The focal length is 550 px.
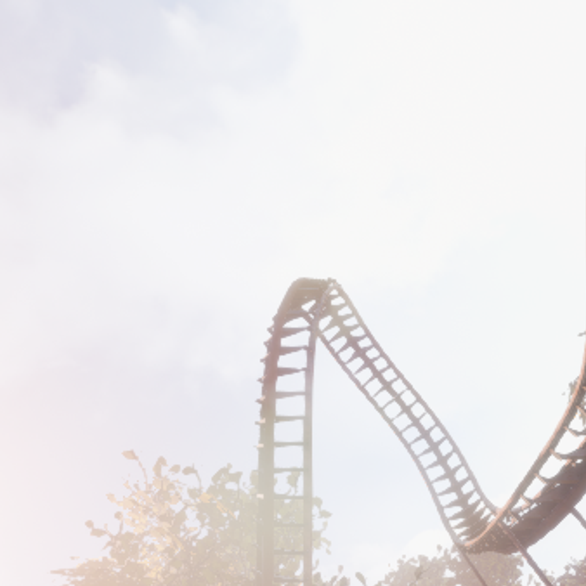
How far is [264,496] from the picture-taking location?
18319mm

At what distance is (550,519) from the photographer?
576 inches

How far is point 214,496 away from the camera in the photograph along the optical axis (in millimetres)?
23202

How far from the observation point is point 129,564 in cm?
2114

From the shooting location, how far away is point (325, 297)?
22.7 meters

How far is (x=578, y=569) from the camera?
7233cm

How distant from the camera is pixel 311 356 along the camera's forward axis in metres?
20.4

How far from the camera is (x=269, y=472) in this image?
18523 mm

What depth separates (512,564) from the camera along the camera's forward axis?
6385 cm
